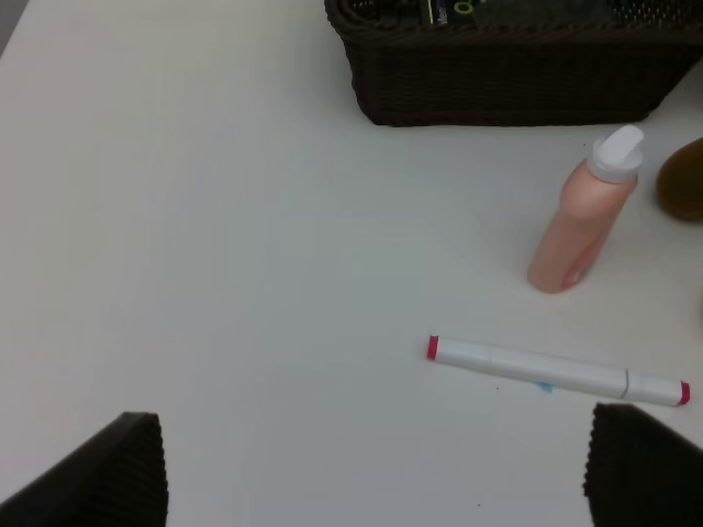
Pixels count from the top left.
Operator: What is the forward (approach-axis) distance from the jaw tips to the white pink-tipped marker located at (555, 372) in cm? Round it.
Robot: 25
Operator: How far laterally do the gripper fingers have to travel to be aligned with the white pink-tipped marker located at (555, 372) in cm? Round it.
Robot: right 12
